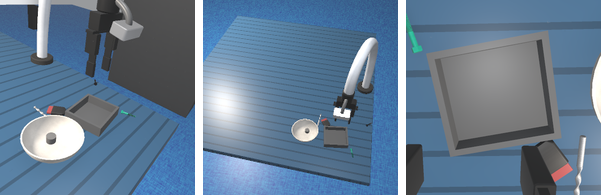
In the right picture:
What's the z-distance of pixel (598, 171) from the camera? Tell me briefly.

26.3 cm or so.

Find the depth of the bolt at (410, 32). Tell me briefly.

About 21.4 cm.

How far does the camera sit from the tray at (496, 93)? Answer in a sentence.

I'd say 23.5 cm.

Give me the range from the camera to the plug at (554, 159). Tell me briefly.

Estimated at 24.6 cm.

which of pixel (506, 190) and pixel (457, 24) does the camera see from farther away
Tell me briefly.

Looks like pixel (506, 190).

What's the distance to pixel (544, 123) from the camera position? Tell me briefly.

Depth: 24.5 cm.

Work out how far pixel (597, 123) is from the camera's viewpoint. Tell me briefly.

25.1 cm from the camera.

